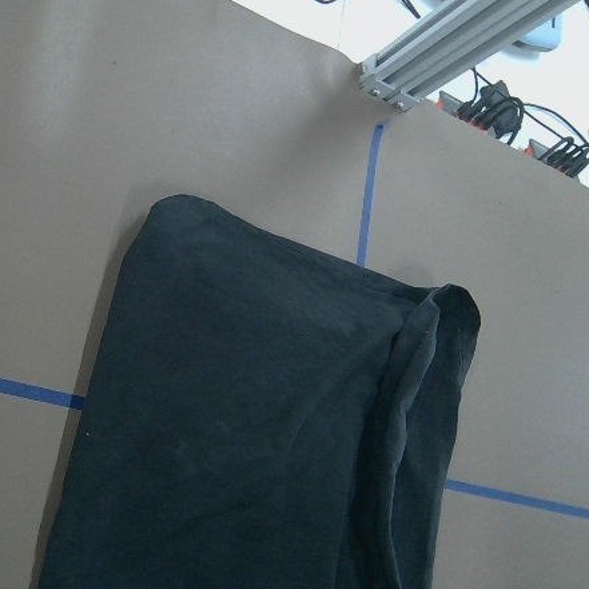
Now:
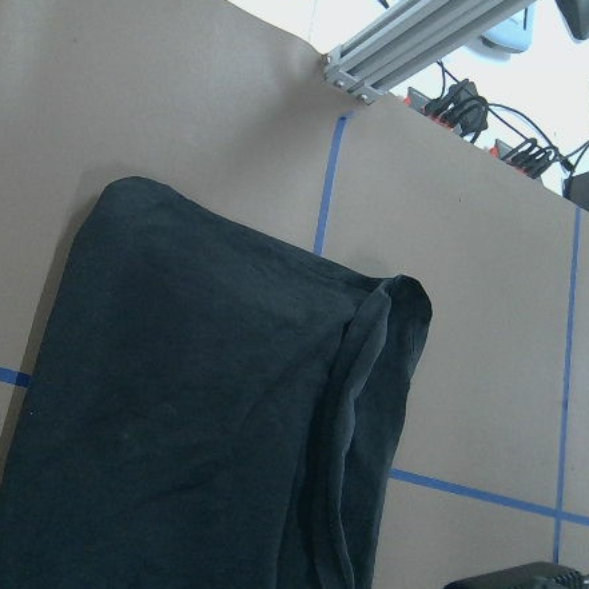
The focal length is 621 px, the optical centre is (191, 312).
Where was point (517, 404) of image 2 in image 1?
[567, 409]
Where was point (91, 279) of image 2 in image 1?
[140, 300]
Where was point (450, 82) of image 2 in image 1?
[482, 84]
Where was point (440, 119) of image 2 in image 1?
[473, 122]
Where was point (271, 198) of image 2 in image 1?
[313, 210]
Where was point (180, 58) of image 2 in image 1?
[218, 75]
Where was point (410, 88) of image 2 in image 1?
[441, 92]
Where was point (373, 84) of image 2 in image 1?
[409, 92]
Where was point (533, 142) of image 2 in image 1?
[569, 141]
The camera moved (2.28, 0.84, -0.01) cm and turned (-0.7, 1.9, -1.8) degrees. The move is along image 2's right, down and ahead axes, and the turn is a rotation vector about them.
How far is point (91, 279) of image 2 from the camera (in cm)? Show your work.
Match in image 1: (140, 300)
Lens distortion: small
With the camera's turn undone = (140, 300) rotated by (0.7, -1.9, 1.8) degrees = (120, 290)
Disparity in x = 120 - 91 = 29 px
Pixels from centre = 120 - 191 = -71 px
Depth = (focal length × move right - pixels from centre × move ahead) / disparity = (621 × 2.28 - (-71) × (-0.01)) / 29 = (1415.88 - 0.71) / 29 = 1415.17 / 29 = 48.8 cm
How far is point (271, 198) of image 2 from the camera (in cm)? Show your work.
Match in image 1: (313, 210)
Lens distortion: small
With the camera's turn undone = (313, 210) rotated by (0.7, -1.9, 1.8) degrees = (295, 206)
Disparity in x = 295 - 271 = 24 px
Pixels from centre = 295 - 191 = 104 px
Depth = (focal length × move right - pixels from centre × move ahead) / disparity = (621 × 2.28 - 104 × (-0.01)) / 24 = (1415.88 - (-1.04)) / 24 = 1416.92 / 24 = 59.0 cm
